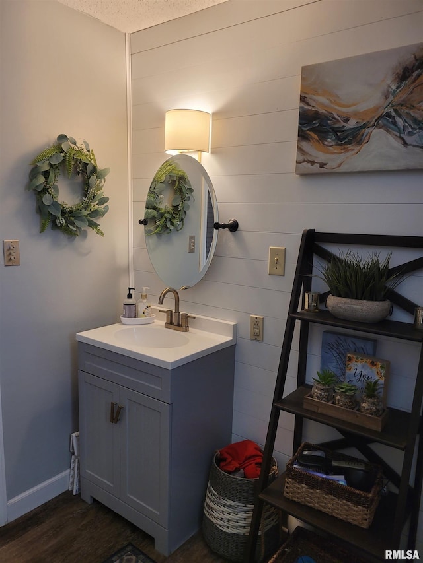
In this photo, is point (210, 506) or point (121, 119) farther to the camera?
point (121, 119)

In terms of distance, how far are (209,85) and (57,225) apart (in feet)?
3.25

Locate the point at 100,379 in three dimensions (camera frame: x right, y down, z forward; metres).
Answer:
(-0.52, 0.46, 1.96)

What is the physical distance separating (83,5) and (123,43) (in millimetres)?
314

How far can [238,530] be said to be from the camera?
175 centimetres

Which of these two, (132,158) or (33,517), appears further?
(132,158)

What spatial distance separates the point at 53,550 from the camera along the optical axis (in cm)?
181

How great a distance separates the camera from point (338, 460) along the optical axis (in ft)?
5.32

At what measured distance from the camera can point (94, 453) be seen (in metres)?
2.04

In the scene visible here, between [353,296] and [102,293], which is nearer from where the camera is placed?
[353,296]

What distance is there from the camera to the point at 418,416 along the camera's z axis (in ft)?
4.07

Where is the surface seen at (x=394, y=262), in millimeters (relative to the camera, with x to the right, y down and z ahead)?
(686, -72, 1577)

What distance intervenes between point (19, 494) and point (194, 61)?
225 cm

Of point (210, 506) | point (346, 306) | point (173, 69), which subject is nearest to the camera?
point (346, 306)

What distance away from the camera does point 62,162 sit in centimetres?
203

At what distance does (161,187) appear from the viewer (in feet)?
7.25

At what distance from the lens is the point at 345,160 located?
162cm

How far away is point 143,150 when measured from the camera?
7.64ft

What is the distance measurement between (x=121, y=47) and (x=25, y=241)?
3.92 ft

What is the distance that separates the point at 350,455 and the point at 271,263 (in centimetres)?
87

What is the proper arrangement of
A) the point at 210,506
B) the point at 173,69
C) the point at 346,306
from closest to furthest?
the point at 346,306 < the point at 210,506 < the point at 173,69

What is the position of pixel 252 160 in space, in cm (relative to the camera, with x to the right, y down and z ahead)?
(18, -55, 191)

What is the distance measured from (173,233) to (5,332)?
93 cm
